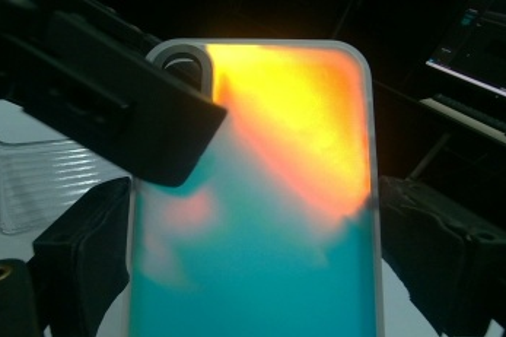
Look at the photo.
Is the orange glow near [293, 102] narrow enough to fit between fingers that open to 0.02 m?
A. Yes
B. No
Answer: B.
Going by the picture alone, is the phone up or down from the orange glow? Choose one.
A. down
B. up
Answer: A.
